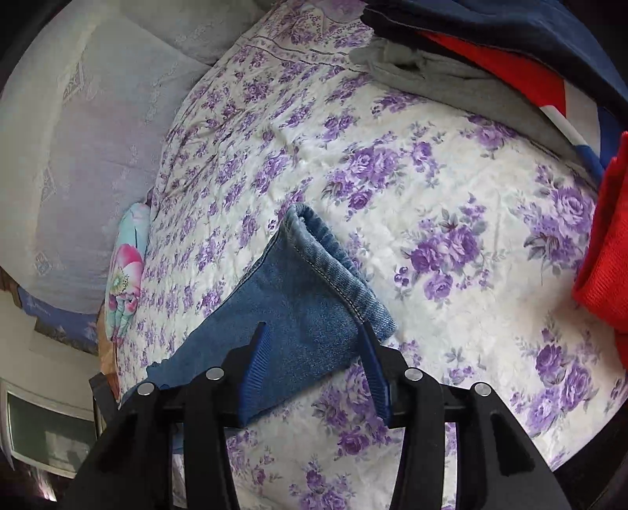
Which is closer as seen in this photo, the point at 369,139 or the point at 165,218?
the point at 369,139

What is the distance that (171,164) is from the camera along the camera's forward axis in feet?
2.009

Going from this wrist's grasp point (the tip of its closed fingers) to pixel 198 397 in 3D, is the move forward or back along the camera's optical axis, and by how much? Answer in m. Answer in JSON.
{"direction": "back", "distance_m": 0.066}

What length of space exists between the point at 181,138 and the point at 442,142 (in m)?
0.698

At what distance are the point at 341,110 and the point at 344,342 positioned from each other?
0.785ft

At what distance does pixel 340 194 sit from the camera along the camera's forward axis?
19.0 cm

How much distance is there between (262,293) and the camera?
0.646 ft

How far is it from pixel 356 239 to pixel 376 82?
19.8 centimetres

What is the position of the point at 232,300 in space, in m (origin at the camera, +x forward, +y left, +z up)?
(0.222, 0.080, -0.032)

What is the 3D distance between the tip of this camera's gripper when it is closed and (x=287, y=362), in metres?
0.043

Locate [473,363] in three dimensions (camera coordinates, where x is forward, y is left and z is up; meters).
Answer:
(0.092, -0.076, -0.046)

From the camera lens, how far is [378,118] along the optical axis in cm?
18.7

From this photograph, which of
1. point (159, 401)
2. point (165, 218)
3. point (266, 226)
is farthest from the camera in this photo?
point (165, 218)

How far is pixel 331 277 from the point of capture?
145mm

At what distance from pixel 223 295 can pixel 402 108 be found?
0.906 feet

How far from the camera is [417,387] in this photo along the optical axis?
0.069 metres

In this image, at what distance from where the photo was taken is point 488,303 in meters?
0.096

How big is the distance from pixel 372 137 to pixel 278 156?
0.150 meters

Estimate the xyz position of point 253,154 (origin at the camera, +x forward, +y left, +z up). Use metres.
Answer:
(0.353, 0.101, 0.182)

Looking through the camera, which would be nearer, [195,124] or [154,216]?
[195,124]

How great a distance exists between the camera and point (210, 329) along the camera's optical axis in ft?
0.748

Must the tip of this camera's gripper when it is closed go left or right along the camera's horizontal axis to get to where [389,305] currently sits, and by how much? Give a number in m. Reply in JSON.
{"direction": "right", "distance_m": 0.042}

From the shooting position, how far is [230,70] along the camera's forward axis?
464 millimetres

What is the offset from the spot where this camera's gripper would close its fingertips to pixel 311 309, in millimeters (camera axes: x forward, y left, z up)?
(26, 4, 9)

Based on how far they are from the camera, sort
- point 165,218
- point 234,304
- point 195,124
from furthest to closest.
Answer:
point 165,218
point 195,124
point 234,304

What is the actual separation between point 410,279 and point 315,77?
377mm

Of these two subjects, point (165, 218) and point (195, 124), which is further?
point (165, 218)
